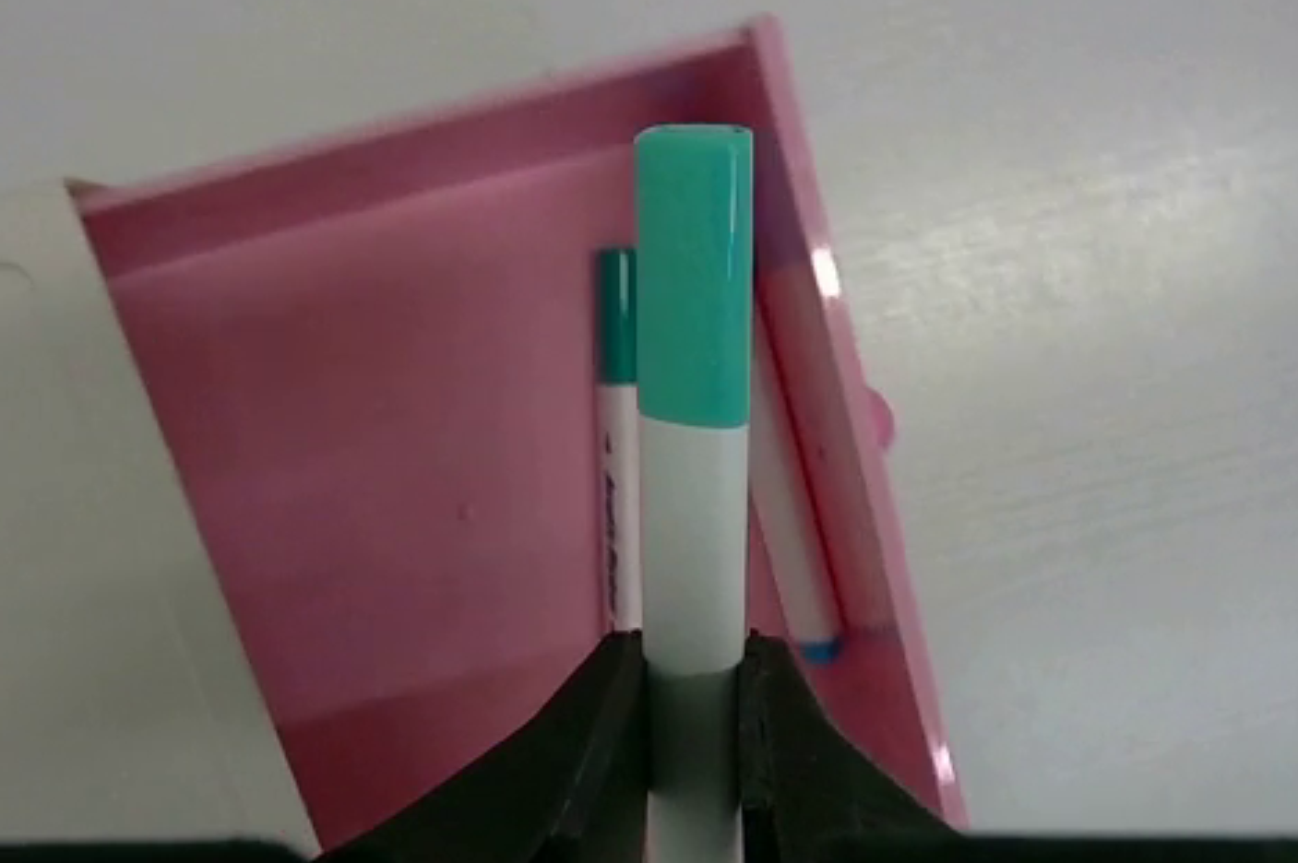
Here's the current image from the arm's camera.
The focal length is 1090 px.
**Give me a length estimate for the teal cap @ (693, 167). Use millimetres. Return JSON.**
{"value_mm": 31}

**How wide must the gripper open to fit around the teal cap @ (693, 167), in millimetres? Return JSON.**
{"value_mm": 12}

